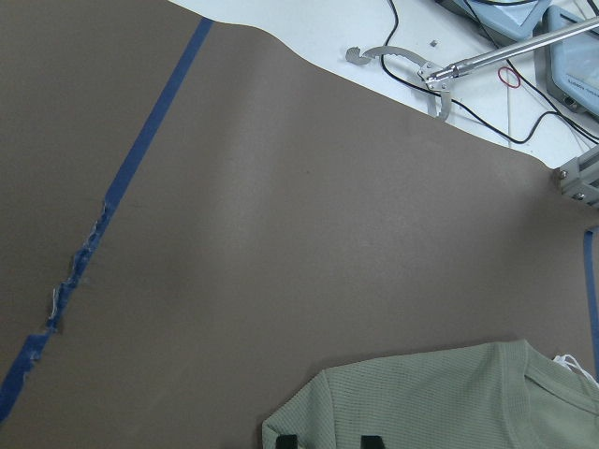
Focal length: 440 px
(1) What is the direct line distance between the point at (420, 275) and the point at (42, 152)?
a. 60.0 centimetres
b. 128.5 centimetres
c. 28.0 centimetres
Solution: c
(2) What's the straight distance from the point at (471, 259) over to the point at (323, 194)?
a. 23.0 centimetres
b. 13.5 centimetres
c. 39.2 centimetres
d. 66.7 centimetres
Solution: b
(3) camera to the point at (42, 152) distance pls
a. 50.0 centimetres
b. 28.3 centimetres
Solution: b
